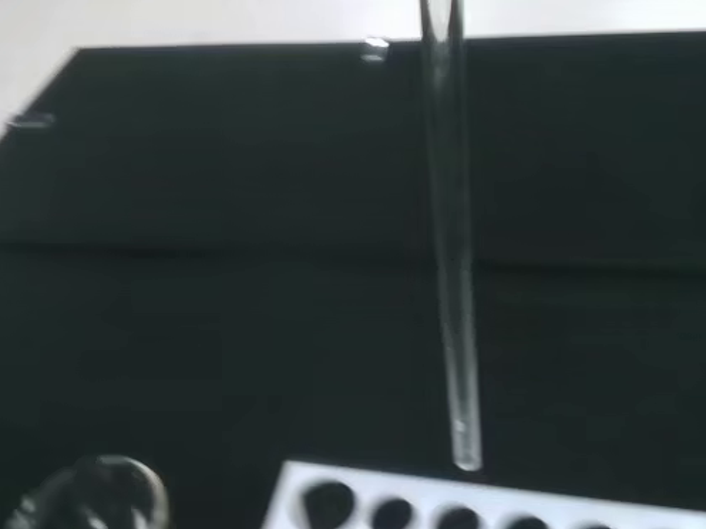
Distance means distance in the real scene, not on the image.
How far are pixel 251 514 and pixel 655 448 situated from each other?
22.9 cm

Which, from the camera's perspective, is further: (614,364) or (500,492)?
(614,364)

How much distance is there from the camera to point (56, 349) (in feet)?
2.013

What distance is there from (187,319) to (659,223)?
34.6cm

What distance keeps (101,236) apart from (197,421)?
0.737 ft

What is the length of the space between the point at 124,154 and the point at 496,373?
423 mm

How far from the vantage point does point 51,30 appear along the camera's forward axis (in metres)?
1.028

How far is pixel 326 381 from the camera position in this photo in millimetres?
562

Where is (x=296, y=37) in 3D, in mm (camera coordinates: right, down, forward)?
(-61, -247, 936)

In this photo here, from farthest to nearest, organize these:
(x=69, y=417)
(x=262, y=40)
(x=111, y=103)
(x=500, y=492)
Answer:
1. (x=262, y=40)
2. (x=111, y=103)
3. (x=69, y=417)
4. (x=500, y=492)

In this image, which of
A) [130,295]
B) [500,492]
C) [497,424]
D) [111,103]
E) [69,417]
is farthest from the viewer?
[111,103]

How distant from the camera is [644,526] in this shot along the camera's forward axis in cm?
37.3

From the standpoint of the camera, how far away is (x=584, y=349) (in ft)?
1.834

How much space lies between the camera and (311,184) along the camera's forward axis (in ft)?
2.380

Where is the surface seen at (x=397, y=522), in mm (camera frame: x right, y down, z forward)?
(21, 120, 411)

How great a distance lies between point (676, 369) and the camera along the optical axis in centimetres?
54.0

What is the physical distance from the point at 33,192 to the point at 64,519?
16.53 inches

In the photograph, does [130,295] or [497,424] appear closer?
[497,424]

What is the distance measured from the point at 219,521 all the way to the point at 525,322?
234 millimetres

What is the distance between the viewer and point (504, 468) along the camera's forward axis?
1.641ft

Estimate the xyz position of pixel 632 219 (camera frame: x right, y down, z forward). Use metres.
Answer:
(0.203, -0.033, 0.644)

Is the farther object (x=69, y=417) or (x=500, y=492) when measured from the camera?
(x=69, y=417)

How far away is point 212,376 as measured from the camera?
57.7 centimetres
